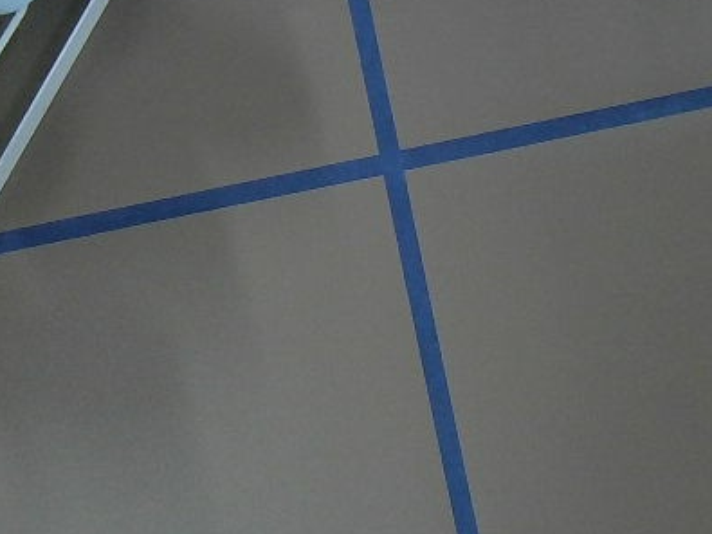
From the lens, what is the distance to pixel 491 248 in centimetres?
39.8

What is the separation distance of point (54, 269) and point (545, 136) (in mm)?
243

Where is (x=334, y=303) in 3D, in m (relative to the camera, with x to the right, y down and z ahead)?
(-0.010, 0.018, 0.403)

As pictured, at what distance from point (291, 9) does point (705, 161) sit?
0.211 meters

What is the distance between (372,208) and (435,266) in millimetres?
41

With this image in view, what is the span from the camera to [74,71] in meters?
0.406

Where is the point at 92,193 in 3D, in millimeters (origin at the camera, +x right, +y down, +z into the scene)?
(-126, -35, 407)

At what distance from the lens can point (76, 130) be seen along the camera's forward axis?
1.333ft

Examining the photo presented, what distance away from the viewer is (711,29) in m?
0.390

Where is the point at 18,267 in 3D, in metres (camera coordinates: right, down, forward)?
(-0.161, 0.000, 0.409)

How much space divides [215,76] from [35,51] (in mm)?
86

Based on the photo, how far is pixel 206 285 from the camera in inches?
15.96

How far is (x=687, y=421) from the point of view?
0.396 meters

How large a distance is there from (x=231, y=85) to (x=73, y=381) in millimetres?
160

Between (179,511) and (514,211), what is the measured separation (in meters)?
0.214

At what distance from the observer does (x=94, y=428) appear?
41.0 cm

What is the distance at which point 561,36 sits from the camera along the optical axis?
0.394 m

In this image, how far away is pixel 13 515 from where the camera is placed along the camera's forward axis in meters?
0.413
